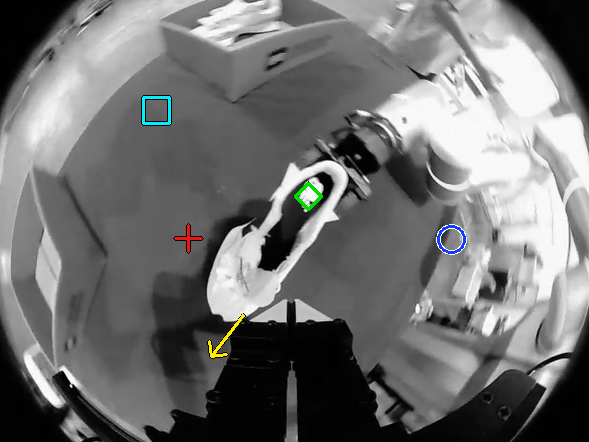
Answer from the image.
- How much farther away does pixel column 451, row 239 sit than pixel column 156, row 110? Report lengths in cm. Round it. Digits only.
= 125
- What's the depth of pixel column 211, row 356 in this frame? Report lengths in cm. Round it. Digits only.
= 29
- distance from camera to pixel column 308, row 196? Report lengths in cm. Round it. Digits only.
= 32
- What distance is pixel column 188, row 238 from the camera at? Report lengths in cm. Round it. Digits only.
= 30
